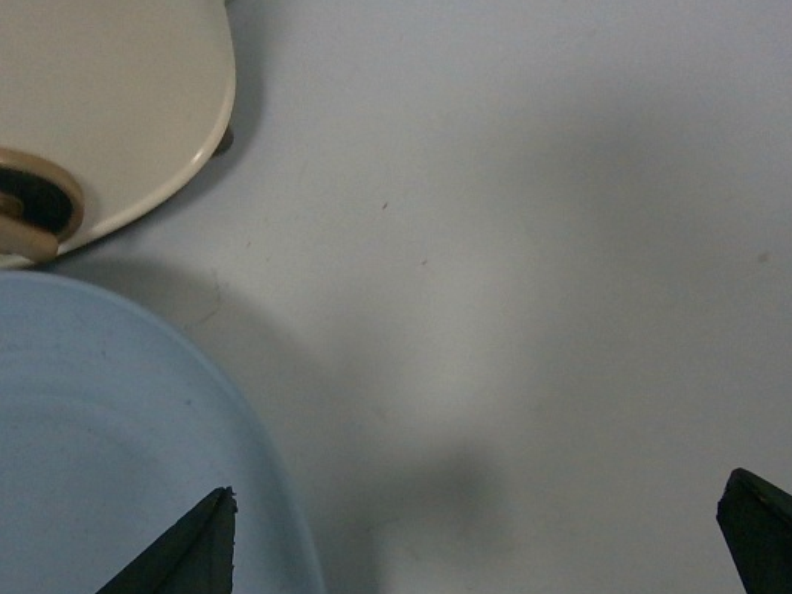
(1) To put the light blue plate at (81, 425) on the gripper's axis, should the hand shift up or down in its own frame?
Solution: down
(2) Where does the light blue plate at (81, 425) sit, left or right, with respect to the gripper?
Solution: left
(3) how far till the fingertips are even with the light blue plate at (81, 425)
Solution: ~0.074 m
